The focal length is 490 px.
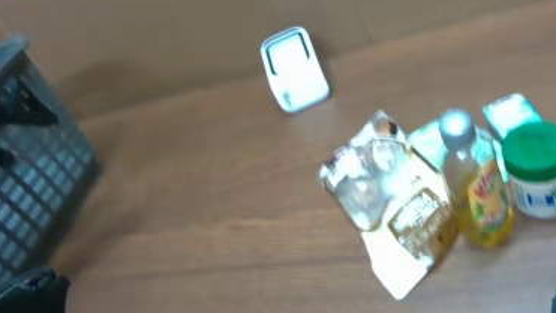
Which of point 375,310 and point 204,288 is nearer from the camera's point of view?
point 375,310

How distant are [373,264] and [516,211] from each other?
0.165 m

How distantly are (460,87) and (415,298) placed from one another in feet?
1.079

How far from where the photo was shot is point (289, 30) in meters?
0.845

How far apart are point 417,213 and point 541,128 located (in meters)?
0.159

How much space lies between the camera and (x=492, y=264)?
1.592 ft

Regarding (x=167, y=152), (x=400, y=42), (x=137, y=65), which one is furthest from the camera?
(x=137, y=65)

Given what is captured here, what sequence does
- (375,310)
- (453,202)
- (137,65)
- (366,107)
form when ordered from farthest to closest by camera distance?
(137,65) → (366,107) → (375,310) → (453,202)

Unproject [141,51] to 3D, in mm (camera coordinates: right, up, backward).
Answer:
(-285, 222, -1041)

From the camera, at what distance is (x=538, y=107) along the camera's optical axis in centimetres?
59.0

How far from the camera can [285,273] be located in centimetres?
60.6

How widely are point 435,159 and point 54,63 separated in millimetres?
918

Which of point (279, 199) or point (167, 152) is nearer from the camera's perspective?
point (279, 199)

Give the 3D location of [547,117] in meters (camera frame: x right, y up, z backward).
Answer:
(0.335, 0.047, -0.573)

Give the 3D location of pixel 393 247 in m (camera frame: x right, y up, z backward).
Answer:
(0.128, -0.100, -0.537)

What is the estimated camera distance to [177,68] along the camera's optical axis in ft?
3.451

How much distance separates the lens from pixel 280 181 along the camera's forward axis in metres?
0.726

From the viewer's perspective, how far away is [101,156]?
41.15 inches

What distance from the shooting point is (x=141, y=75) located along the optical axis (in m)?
1.096

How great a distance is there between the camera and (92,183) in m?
0.973

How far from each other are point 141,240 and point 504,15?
0.679 m

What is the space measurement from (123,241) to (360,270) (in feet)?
1.363

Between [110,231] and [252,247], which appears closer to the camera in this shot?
[252,247]
